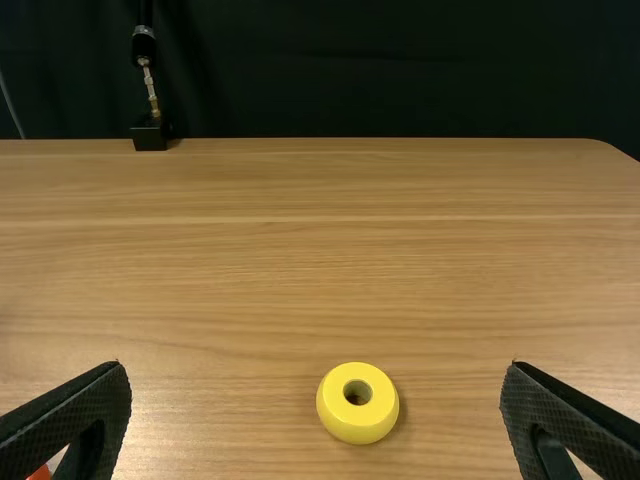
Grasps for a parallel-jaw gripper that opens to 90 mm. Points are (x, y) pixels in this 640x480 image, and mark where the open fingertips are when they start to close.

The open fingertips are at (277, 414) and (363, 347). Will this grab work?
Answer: No

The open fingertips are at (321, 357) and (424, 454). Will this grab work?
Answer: Yes

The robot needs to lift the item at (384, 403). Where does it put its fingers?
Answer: [[299, 400], [415, 421]]

